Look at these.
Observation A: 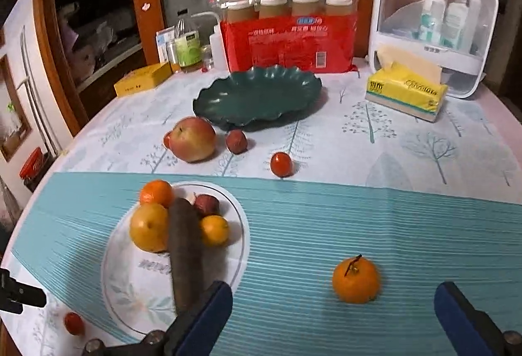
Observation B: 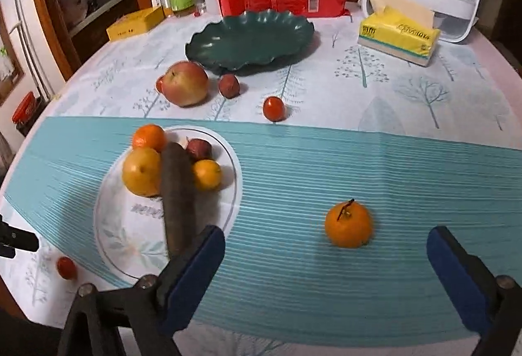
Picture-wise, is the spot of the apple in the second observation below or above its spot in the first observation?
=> above
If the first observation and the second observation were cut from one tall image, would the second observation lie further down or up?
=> down
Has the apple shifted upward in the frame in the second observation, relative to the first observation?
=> yes
